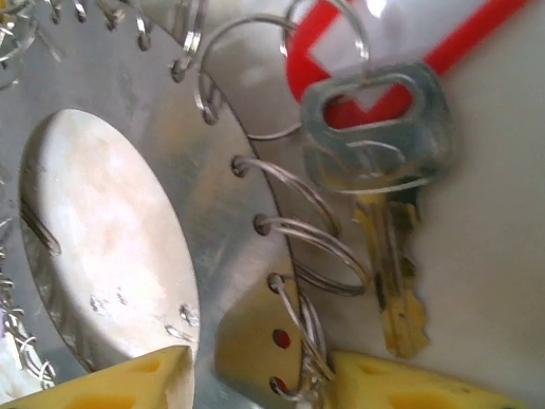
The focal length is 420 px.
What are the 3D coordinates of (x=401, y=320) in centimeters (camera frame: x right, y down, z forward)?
(2.3, 2.1, 7.6)

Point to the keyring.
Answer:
[165,130]

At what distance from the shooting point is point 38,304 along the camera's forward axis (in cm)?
14.7

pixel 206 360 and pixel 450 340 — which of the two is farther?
pixel 206 360

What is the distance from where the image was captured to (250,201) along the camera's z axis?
0.080m

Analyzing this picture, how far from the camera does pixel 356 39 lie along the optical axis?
0.066 meters

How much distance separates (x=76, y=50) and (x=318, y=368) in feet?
0.291

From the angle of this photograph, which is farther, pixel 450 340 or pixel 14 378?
pixel 14 378

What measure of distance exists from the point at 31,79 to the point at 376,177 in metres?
0.098

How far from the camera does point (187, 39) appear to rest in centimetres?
8.4

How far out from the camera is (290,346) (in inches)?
3.25

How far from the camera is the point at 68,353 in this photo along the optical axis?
0.143 metres

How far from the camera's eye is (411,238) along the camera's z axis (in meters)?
0.073

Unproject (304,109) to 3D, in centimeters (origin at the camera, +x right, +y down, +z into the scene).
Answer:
(0.5, -1.6, 7.1)

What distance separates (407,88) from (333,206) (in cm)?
2.6

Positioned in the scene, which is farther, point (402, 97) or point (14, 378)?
point (14, 378)

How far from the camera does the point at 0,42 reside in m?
0.114
